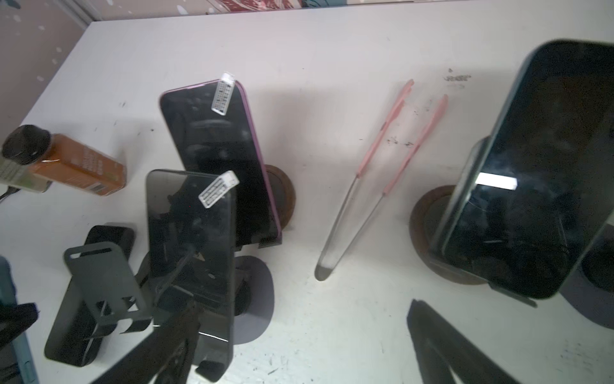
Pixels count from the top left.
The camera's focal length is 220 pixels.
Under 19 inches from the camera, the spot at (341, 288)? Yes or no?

Yes

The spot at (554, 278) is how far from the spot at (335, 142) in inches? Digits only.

8.6

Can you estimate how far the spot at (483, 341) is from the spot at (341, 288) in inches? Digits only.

5.0

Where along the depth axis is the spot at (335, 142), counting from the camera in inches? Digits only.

11.1

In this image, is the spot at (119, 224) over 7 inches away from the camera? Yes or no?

Yes

